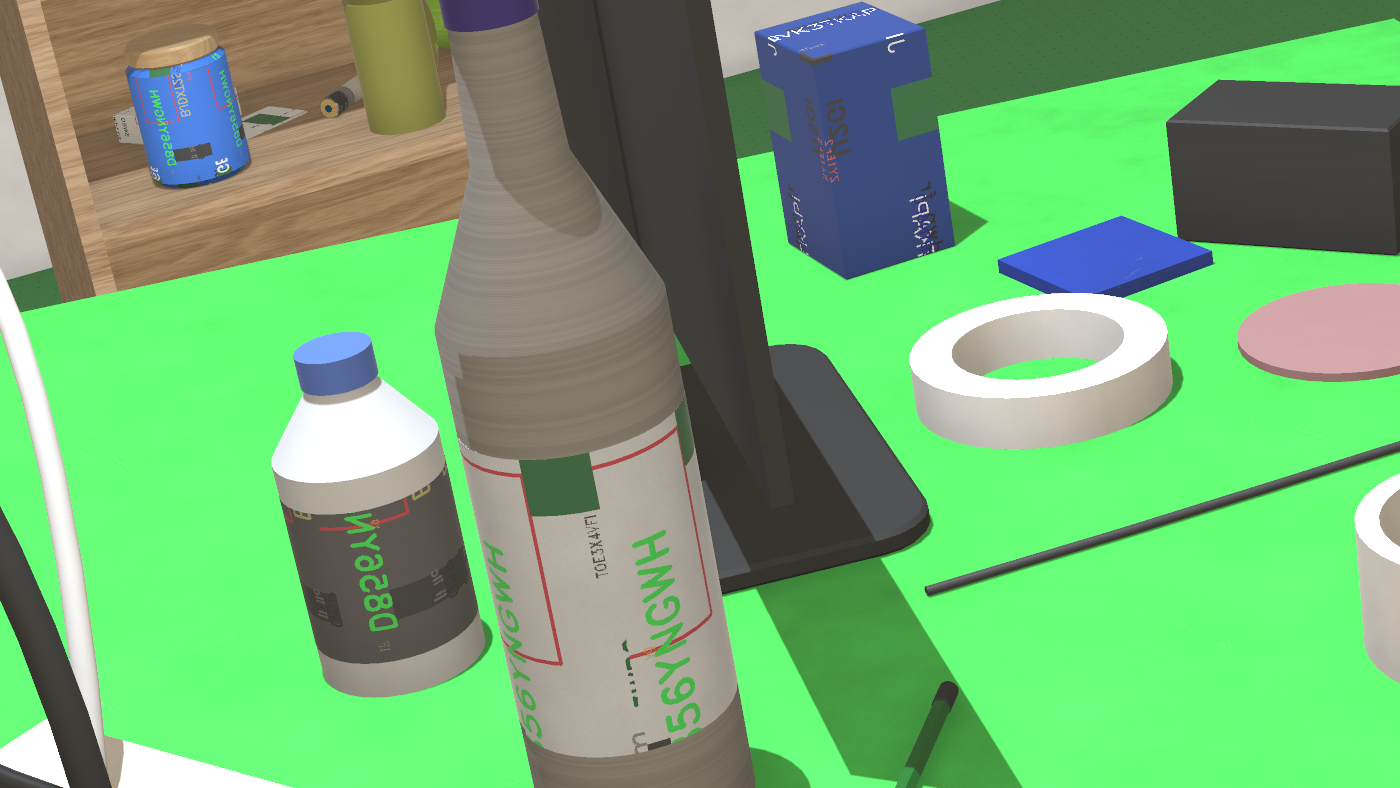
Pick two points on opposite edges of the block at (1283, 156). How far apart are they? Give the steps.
Real span ≈ 8.3 cm
Edge pixels: (1280, 247), (1286, 82)
Apparent span = √((1286 - 1280)² + (247 - 82)²) = 165 px
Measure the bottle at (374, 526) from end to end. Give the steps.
Real span ≈ 14.1 cm
Edge pixels: (328, 335), (414, 691)
Apparent span = √((414 - 328)² + (691 - 335)²) = 366 px
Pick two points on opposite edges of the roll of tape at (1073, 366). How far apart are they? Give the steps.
Real span ≈ 11.0 cm
Edge pixels: (913, 387), (1169, 355)
Apparent span = √((1169 - 913)² + (387 - 355)²) = 258 px
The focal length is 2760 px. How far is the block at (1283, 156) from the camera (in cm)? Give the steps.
Depth = focal length · real span / apparent span = 2760 · 8.3 / 165 = 138.8 cm
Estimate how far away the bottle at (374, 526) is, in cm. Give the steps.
Depth = focal length · real span / apparent span = 2760 · 14.1 / 366 = 106.3 cm
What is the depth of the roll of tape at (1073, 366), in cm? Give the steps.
Depth = focal length · real span / apparent span = 2760 · 11.0 / 258 = 117.7 cm
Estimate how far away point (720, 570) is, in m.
1.093
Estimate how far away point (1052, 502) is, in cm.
112.2
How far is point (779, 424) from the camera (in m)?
0.912
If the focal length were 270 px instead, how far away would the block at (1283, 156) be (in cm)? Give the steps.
Depth = focal length · real span / apparent span = 270 · 8.3 / 165 = 13.6 cm
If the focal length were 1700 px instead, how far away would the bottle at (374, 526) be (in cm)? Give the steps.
Depth = focal length · real span / apparent span = 1700 · 14.1 / 366 = 65.5 cm
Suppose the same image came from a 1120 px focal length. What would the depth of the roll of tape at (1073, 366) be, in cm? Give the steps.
Depth = focal length · real span / apparent span = 1120 · 11.0 / 258 = 47.8 cm
